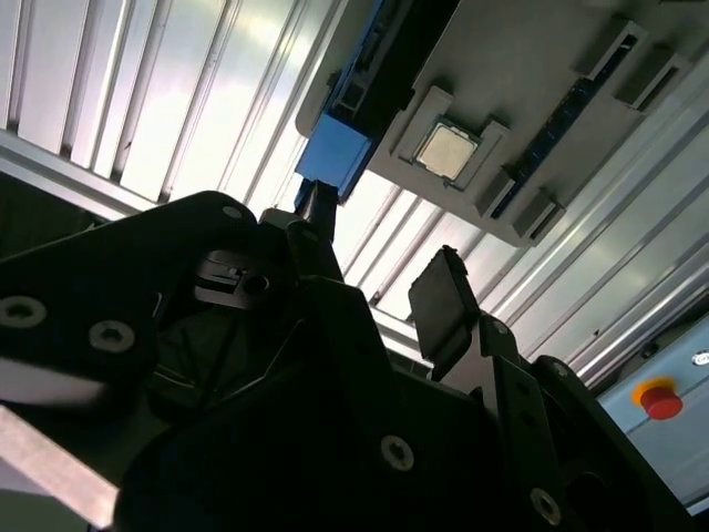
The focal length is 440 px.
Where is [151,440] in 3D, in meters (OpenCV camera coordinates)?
(-0.029, 0.026, 0.064)

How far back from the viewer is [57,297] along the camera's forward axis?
6.6 centimetres

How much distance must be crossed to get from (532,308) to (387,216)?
162 millimetres

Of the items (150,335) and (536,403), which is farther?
(536,403)

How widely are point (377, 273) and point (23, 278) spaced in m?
0.329

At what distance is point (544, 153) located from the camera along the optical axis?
0.293m

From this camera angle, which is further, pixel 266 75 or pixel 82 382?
pixel 266 75

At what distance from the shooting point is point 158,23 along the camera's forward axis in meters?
0.292

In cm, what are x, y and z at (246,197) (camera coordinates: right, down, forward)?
(-8.6, -5.3, 35.5)

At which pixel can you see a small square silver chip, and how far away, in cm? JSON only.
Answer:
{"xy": [448, 151], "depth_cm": 30.6}

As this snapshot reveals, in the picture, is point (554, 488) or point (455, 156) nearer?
point (554, 488)

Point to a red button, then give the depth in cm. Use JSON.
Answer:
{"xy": [661, 398], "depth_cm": 37.1}

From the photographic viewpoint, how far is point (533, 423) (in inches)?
3.28

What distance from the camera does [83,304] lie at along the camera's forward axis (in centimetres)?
6.7

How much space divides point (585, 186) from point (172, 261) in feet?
1.103

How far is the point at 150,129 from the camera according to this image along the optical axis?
0.330m

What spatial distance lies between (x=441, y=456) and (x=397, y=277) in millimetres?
316

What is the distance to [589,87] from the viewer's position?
0.900ft

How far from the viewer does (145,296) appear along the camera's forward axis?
0.074 meters
